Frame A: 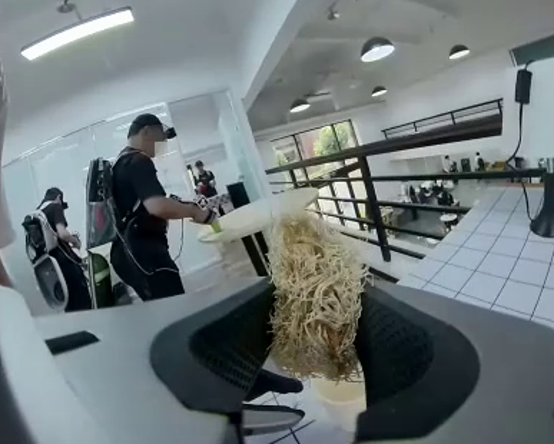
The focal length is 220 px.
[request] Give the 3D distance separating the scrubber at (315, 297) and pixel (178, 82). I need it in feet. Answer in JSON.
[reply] {"estimate_ft": 11.0}
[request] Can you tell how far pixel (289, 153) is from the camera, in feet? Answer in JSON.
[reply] {"estimate_ft": 17.1}
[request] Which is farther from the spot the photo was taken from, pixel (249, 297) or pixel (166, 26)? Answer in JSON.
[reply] {"estimate": "pixel (166, 26)"}
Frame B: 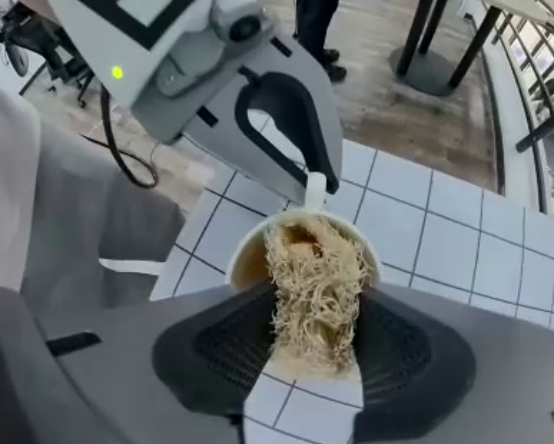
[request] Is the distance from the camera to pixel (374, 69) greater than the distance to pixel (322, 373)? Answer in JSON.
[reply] {"estimate": true}
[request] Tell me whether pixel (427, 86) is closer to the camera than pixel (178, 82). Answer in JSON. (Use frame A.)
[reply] {"estimate": false}
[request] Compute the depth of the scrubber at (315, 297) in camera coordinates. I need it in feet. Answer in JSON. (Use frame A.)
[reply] {"estimate_ft": 0.3}
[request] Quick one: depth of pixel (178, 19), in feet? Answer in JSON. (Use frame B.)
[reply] {"estimate_ft": 0.2}
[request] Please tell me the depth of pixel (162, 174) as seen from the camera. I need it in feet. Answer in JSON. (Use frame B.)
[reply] {"estimate_ft": 3.7}
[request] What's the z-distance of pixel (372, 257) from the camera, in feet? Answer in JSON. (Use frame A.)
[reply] {"estimate_ft": 5.3}
